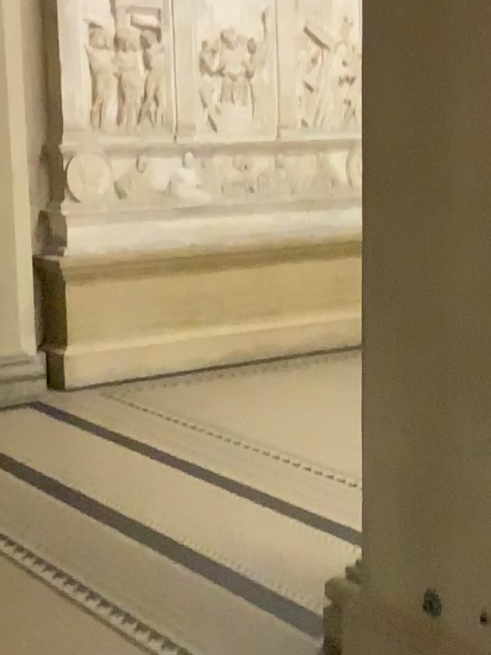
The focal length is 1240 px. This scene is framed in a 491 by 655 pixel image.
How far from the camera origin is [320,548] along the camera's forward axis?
14.5ft

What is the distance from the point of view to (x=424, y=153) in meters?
2.94

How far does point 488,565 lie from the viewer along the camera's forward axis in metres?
2.90

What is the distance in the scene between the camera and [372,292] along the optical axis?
3.14 metres

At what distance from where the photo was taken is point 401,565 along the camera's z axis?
3.15m

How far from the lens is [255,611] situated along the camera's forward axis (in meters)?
3.82
